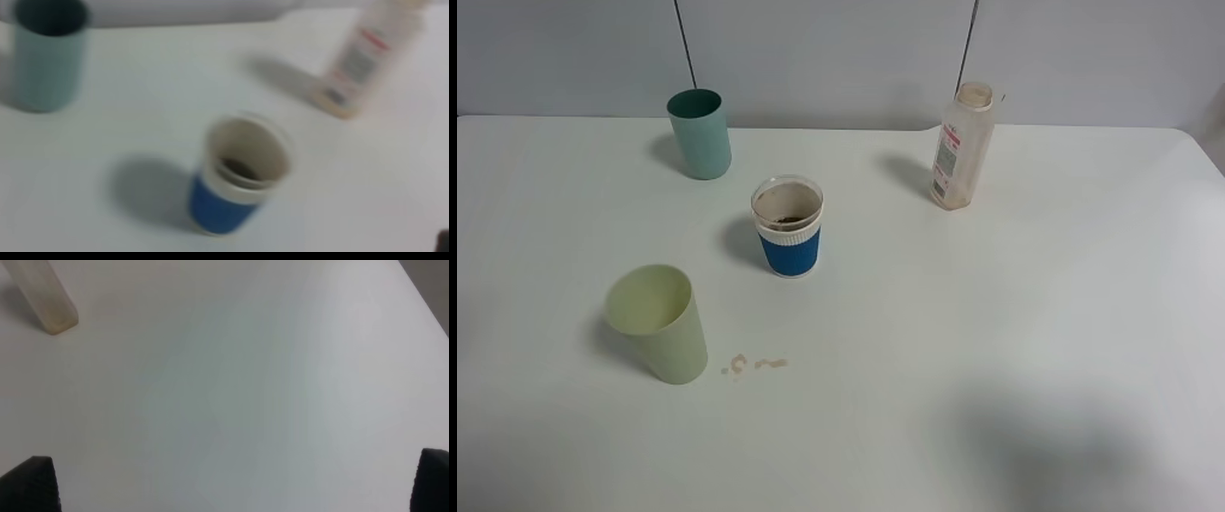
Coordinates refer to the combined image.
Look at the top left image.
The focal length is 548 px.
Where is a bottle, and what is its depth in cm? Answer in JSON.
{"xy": [367, 53], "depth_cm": 54.8}
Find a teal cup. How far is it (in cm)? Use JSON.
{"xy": [50, 49], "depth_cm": 46.9}
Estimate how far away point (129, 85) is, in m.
0.59
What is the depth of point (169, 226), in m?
0.47
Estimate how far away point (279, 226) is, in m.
0.51
